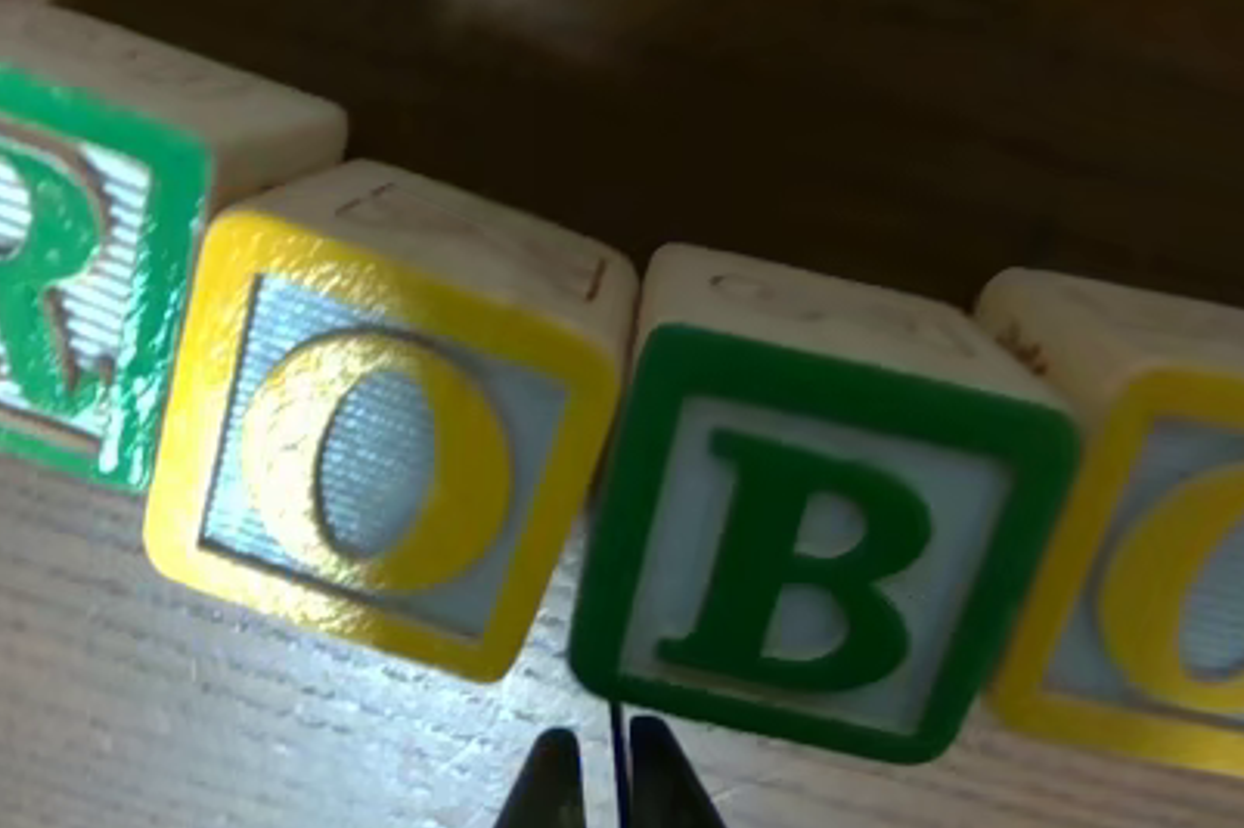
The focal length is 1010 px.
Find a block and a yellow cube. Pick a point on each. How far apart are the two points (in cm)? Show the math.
Block: pixel (842, 463), depth ~ 6.8 cm
Yellow cube: pixel (407, 327), depth ~ 6.7 cm
Gap in the image plane ~ 3.1 cm
Depth gap = 6.8 - 6.7 = 0.1 cm
Distance = sqrt(gap in the image plane**2 + depth gap**2) = sqrt(3.1**2 + 0.1**2) = 3.1 cm
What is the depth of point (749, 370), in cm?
6.6
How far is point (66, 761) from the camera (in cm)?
12.3
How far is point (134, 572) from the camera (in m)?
0.11
